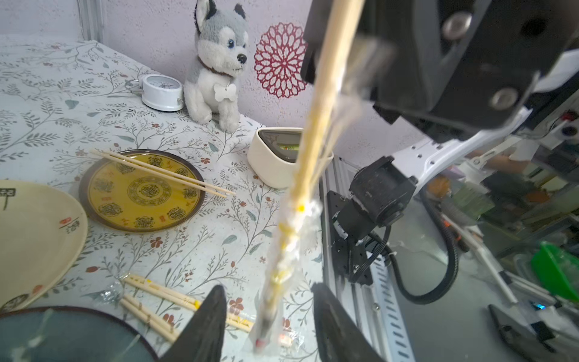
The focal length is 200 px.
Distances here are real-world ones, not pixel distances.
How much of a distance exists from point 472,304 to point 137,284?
0.609m

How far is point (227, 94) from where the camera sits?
0.462 metres

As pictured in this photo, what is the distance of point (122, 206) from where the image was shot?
0.270 metres

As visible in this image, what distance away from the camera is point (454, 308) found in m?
0.391

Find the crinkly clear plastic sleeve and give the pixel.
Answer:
[282,282]

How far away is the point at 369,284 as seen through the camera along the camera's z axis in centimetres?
33.9

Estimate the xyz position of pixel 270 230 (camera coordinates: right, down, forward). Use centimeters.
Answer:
(-0.9, 8.1, 33.7)

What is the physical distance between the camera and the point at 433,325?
34.2 centimetres

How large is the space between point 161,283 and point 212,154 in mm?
254

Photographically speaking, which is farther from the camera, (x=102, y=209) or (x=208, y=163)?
(x=208, y=163)

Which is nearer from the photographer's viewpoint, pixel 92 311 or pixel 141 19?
pixel 92 311

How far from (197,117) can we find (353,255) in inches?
16.83

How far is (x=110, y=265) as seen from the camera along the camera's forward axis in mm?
216

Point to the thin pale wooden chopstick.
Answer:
[333,62]

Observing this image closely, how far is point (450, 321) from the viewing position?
1.194 ft

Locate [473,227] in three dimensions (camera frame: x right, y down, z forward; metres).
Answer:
(0.678, 0.154, 0.694)

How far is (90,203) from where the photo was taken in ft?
0.831

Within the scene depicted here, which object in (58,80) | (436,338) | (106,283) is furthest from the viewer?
(58,80)

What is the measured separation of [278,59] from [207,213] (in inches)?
17.40
